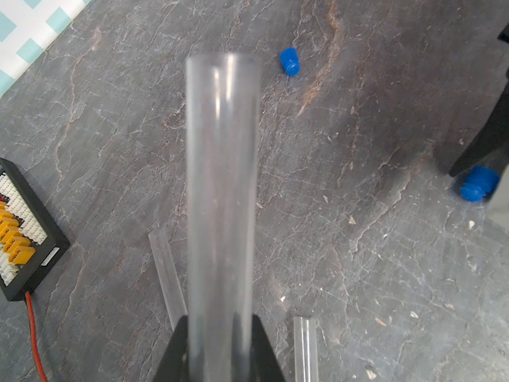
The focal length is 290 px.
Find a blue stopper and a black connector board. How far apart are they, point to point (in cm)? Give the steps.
Blue stopper: at (478, 187), depth ≈ 19.3 cm
Black connector board: at (1, 180), depth ≈ 31.5 cm
Difference across the image ≈ 41.6 cm
Depth difference = 31.5 - 19.3 = 12.2 cm
Distance = √(difference across the image² + depth difference²) = √(41.6² + 12.2²) = 43.4 cm
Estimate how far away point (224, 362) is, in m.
0.071
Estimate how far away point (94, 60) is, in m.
0.361
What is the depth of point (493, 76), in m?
0.222
